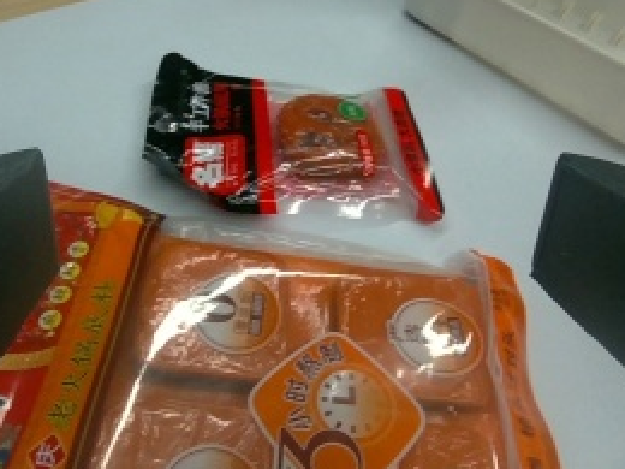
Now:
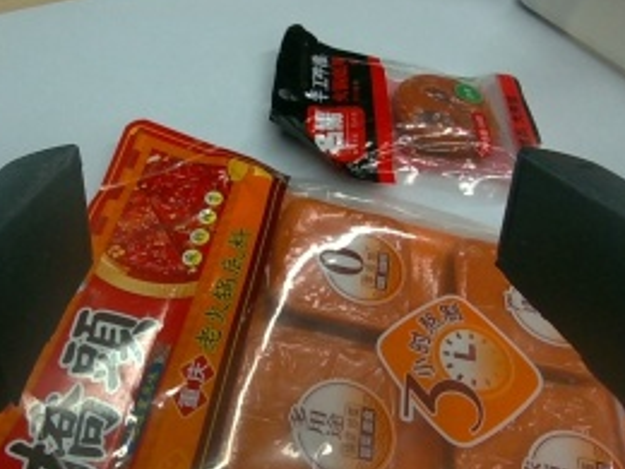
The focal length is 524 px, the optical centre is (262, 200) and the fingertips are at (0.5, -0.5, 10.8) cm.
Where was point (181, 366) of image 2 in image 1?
[29, 451]
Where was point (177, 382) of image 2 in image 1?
out of view
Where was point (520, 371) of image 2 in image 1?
[402, 410]
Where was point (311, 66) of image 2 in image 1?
[191, 94]
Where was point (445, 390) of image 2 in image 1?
[323, 443]
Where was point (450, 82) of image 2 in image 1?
[333, 102]
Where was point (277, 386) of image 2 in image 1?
[136, 461]
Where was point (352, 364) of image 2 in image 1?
[221, 425]
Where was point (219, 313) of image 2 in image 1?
[76, 382]
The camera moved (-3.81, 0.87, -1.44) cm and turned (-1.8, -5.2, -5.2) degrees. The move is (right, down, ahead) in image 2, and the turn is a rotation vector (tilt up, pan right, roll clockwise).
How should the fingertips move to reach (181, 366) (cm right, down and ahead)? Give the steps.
In image 1: (29, 451)
Lens distortion: small
Without the rotation = (29, 451) rotated by (1.8, 5.2, 5.2) degrees = (67, 404)
Disparity in x = 67 - 181 = -114 px
Pixels from centre = 67 - 262 = -195 px
Depth = (focal length * move right - pixels from centre * move ahead) / disparity = (524 * (-3.81) - (-195) * (-1.44)) / (-114) = (-1996.44 - 280.8) / (-114) = -2277.24 / (-114) = 20.0 cm
Right of the camera = (x - centre x) * depth / focal length = (181 - 262) * 20.0 / 524 = -3.1 cm
Down from the camera = (y - centre y) * depth / focal length = (366 - 200) * 20.0 / 524 = 6.3 cm
From the fingertips = (right, down, depth) - fingertips = (-3.1, 6.3, 20.0) - (0.5, -0.5, 10.8) = (-3.6, 6.8, 9.2) cm
Would closing now pinch that exact spot? no
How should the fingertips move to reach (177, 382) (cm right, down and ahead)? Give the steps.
In image 1: out of view, so can't triangulate
Depth by eye: about 19.1 cm
Right of the camera = (x - centre x) * depth / focal length = (177 - 262) * 19.1 / 524 = -3.1 cm
Down from the camera = (y - centre y) * depth / focal length = (382 - 200) * 19.1 / 524 = 6.6 cm
From the fingertips = (right, down, depth) - fingertips = (-3.1, 6.6, 19.1) - (0.5, -0.5, 10.8) = (-3.6, 7.1, 8.3) cm
Would closing now pinch that exact spot? no
